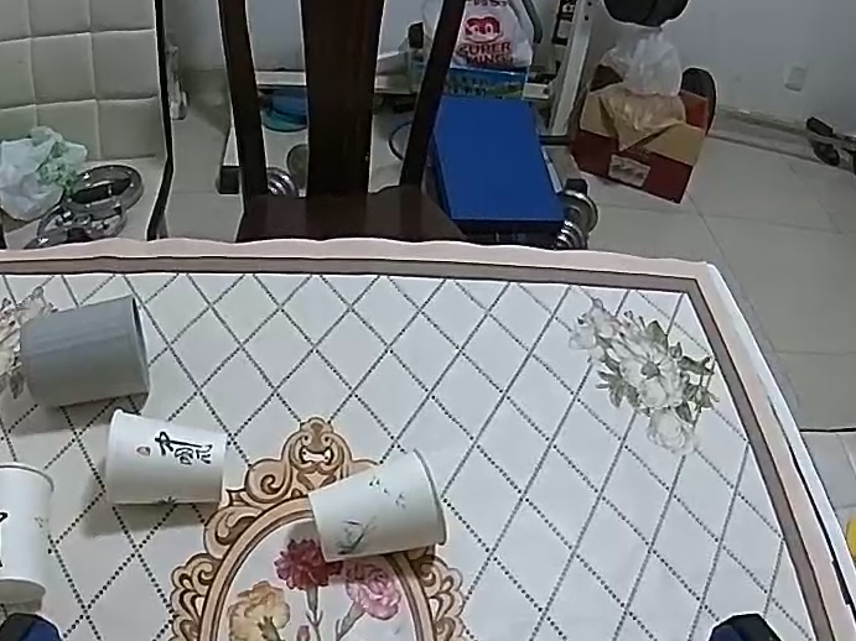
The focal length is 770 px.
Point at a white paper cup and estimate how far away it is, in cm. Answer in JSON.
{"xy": [387, 507], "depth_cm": 54.0}
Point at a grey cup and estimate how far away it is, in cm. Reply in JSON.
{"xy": [77, 357], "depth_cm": 59.8}
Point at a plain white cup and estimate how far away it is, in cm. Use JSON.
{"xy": [8, 496], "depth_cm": 51.1}
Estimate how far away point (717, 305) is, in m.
0.81
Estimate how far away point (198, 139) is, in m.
2.24
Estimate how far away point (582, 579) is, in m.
0.58
